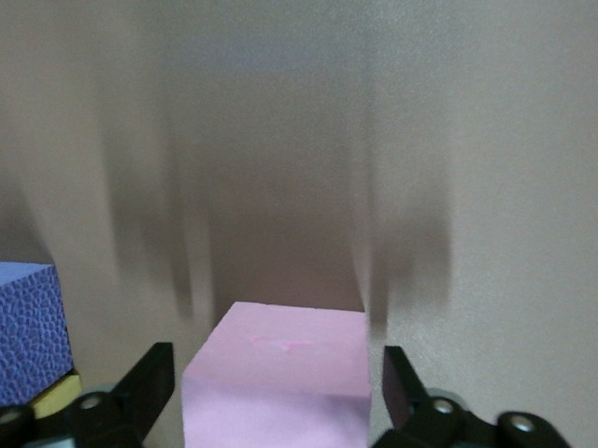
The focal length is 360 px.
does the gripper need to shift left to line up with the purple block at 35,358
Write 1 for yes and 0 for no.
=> 1
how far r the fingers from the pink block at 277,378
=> The gap is 59 millimetres.
